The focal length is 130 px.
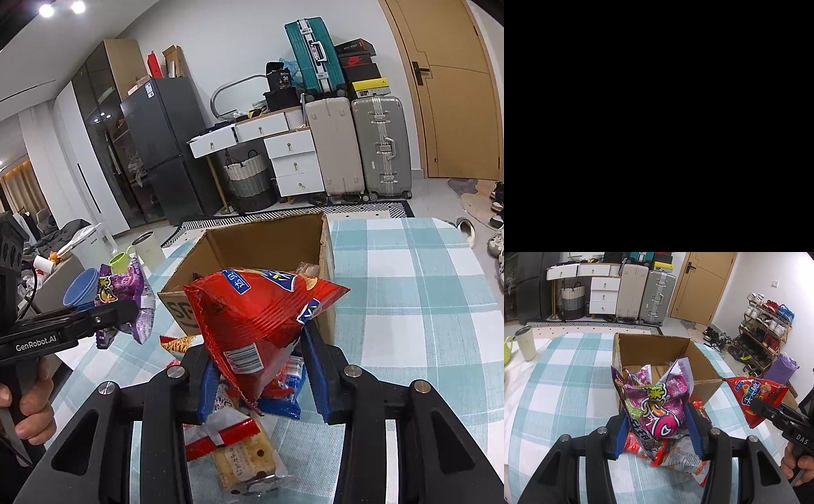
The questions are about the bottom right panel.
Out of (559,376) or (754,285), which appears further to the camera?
(754,285)

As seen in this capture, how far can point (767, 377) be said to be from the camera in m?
1.510

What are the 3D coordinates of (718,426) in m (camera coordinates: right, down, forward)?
(0.178, 0.148, 0.359)

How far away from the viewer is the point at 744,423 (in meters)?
0.387

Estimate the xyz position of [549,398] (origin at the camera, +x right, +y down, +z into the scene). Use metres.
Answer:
(-0.313, 0.062, 0.284)

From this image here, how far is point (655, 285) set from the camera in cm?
165.2

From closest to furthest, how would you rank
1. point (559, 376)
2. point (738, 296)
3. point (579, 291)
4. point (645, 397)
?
point (645, 397), point (559, 376), point (579, 291), point (738, 296)

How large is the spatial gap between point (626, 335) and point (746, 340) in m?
2.334

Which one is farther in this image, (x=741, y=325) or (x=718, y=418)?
(x=741, y=325)

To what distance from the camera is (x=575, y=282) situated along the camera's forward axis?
1.508 meters

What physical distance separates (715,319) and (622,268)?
2.489 m

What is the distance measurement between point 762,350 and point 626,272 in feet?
8.040

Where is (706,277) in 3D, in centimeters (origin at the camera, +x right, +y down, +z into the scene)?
(99.7, -210.2, 208.6)

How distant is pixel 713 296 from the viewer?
244.5 centimetres

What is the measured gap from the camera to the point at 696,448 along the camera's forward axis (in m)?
0.074

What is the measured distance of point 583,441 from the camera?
67 mm

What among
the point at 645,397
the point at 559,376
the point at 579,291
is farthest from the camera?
the point at 579,291

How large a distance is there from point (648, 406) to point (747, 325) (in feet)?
7.919

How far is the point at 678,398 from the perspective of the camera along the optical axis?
0.116 metres

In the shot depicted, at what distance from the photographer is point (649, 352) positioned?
426mm

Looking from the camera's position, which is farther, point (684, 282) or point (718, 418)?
point (684, 282)

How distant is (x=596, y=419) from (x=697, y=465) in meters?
0.254

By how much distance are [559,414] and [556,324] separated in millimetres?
2168
